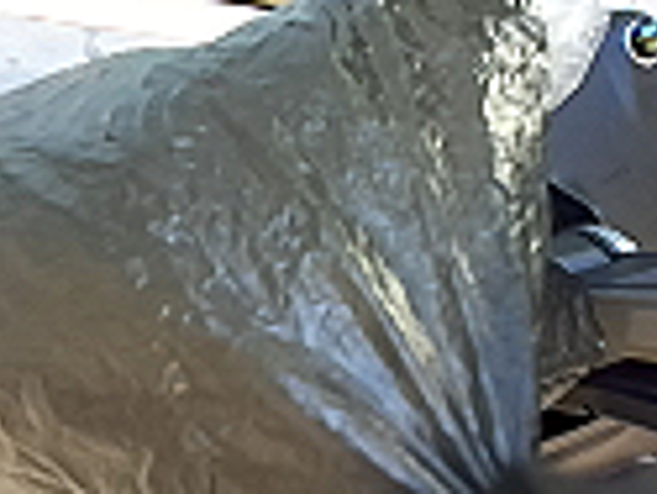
(1) the camera and the spot at pixel (612,102) less than 30 inches apart? Yes or no?
Solution: yes
(2) I'd like to know which is nearer the camera: the spot at pixel (517,465) or the spot at pixel (386,160).
Solution: the spot at pixel (517,465)
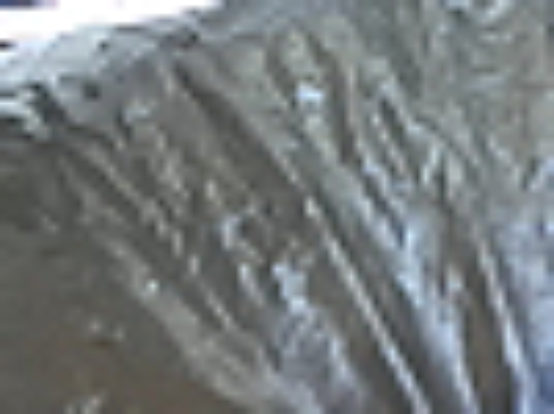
(3) the camera and the spot at pixel (475,12) less than 10 inches apart? Yes or no?
Solution: yes
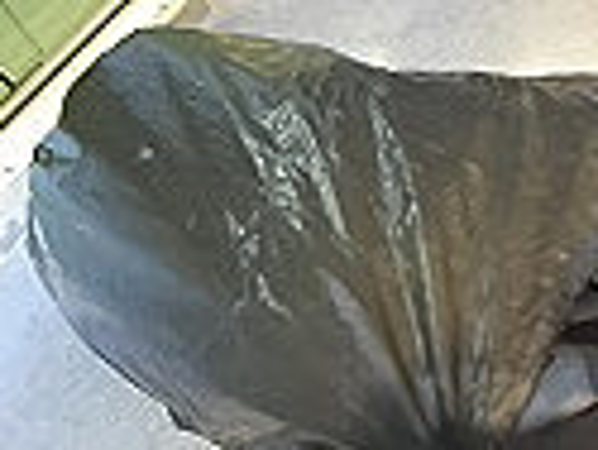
(4) the camera and the spot at pixel (98,423) less than 20 inches apart? Yes or no?
Solution: no
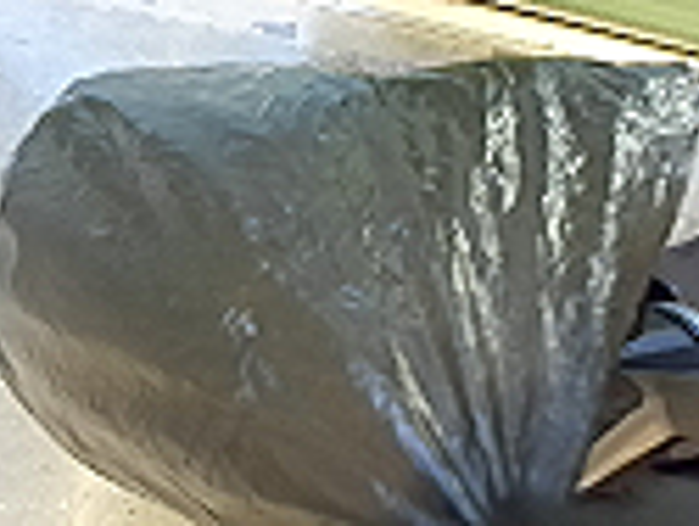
(5) the camera and the spot at pixel (120,47) less than 40 inches apart? Yes or no?
Solution: yes
